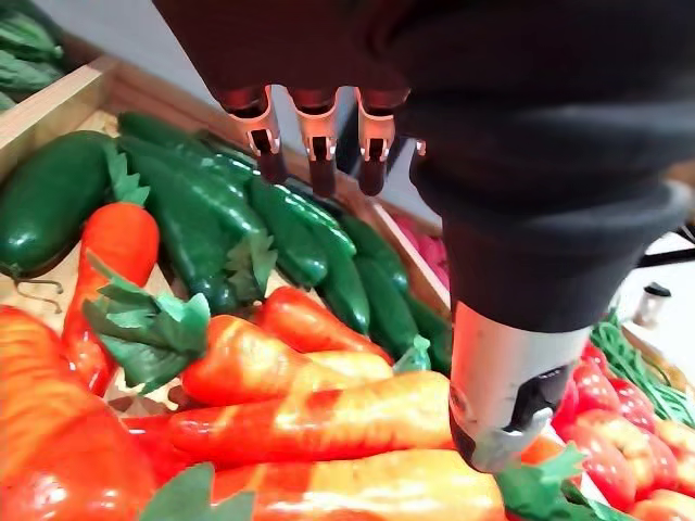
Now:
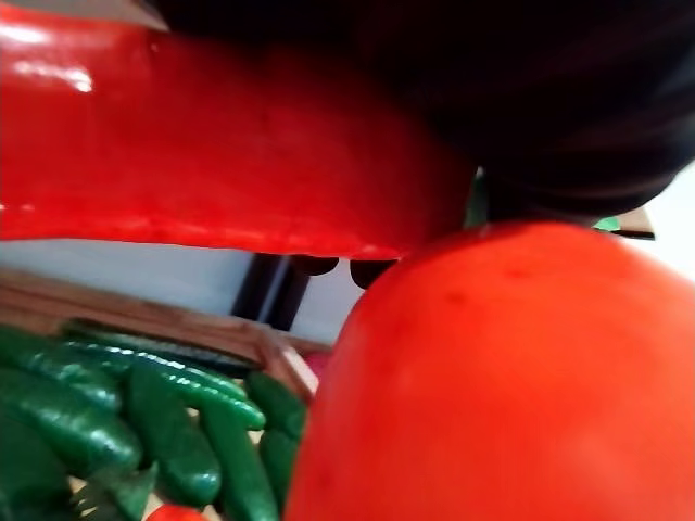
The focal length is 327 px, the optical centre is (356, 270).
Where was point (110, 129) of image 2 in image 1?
out of view
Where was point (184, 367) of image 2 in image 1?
[290, 192]
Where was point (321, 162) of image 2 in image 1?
out of view
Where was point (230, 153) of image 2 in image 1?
out of view
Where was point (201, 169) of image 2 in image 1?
out of view
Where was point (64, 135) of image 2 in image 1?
out of view
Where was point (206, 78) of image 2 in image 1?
out of view
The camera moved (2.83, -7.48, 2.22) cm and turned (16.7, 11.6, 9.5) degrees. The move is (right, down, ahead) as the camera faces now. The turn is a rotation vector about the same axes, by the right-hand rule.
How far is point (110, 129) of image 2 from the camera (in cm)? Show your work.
Same point in image 1: out of view, so can't triangulate
Depth ≈ 6.5 cm
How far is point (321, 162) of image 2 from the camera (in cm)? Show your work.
Same point in image 1: out of view, so can't triangulate
Depth ≈ 7.5 cm
